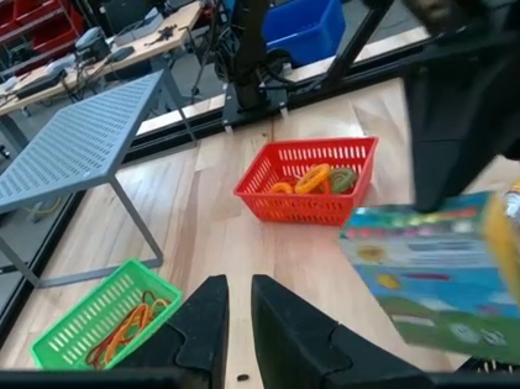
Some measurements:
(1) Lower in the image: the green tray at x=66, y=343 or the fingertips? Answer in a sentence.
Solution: In the image, the green tray at x=66, y=343 appears lower than the fingertips.
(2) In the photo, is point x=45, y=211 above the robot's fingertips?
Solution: Yes.
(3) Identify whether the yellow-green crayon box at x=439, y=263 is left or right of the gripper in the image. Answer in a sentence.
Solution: With respect to the fingers, the yellow-green crayon box at x=439, y=263 is located on the right.
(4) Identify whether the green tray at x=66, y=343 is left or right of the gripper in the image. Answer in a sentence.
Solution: With respect to the fingers, the green tray at x=66, y=343 is located on the left.
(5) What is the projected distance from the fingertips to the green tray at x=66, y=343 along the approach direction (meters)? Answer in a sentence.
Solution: The forward distance from the fingertips along the gripper's pointing direction to the green tray at x=66, y=343 is 0.286 meters.
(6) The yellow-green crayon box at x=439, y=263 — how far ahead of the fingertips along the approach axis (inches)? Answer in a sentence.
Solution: Only counting the approach direction, the yellow-green crayon box at x=439, y=263 is forward of the fingertip plane by 3.1 inches.
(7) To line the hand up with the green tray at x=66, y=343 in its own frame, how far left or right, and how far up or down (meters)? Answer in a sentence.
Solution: In the gripper frame, pointing the fingers straight at the green tray at x=66, y=343 calls for a shift of 0.170 meters left and 0.227 meters down.
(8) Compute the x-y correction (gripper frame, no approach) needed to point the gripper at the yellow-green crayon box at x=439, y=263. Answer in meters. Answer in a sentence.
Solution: To line the gripper up with the yellow-green crayon box at x=439, y=263 in its own frame, it should move 0.103 meters right and 0.028 meters down.
